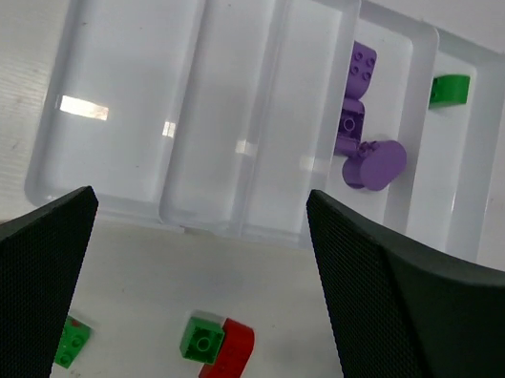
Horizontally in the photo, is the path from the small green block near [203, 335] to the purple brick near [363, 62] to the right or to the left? right
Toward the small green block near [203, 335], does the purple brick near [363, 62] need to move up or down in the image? down
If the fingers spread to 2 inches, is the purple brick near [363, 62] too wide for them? nope
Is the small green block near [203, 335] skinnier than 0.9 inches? nope
